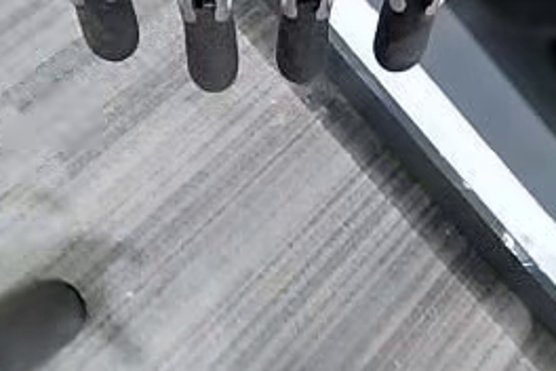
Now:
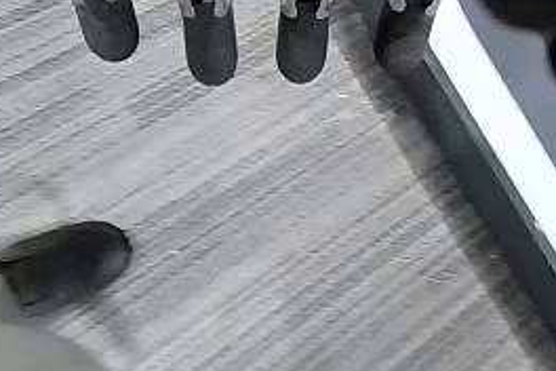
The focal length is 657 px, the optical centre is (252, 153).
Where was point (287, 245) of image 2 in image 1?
[243, 263]
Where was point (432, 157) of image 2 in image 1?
[372, 145]
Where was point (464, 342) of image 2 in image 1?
[433, 322]
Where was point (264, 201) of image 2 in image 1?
[212, 224]
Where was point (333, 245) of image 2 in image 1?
[289, 253]
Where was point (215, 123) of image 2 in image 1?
[149, 155]
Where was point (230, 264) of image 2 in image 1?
[190, 294]
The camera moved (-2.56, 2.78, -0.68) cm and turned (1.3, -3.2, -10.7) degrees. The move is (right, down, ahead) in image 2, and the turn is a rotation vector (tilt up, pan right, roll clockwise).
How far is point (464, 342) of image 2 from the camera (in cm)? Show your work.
Match in image 1: (433, 322)
Lens distortion: small
Corrected for the turn = (433, 322) rotated by (-1.3, 3.2, 10.7) degrees = (437, 376)
Parallax in y = 376 - 342 = 34 px
Pixels from centre = 376 - 153 = 223 px
Depth = (focal length * move down - pixels from centre * move ahead) / parallax = (657 * 2.78 - 223 * (-0.68)) / 34 = (1826.46 - (-151.64)) / 34 = 1978.1 / 34 = 58.2 cm
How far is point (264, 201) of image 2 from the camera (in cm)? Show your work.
Match in image 1: (212, 224)
Lens distortion: small
Corrected for the turn = (212, 224) rotated by (-1.3, 3.2, 10.7) degrees = (235, 234)
Parallax in y = 234 - 201 = 33 px
Pixels from centre = 234 - 153 = 81 px
Depth = (focal length * move down - pixels from centre * move ahead) / parallax = (657 * 2.78 - 81 * (-0.68)) / 33 = (1826.46 - (-55.08)) / 33 = 1881.54 / 33 = 57.0 cm
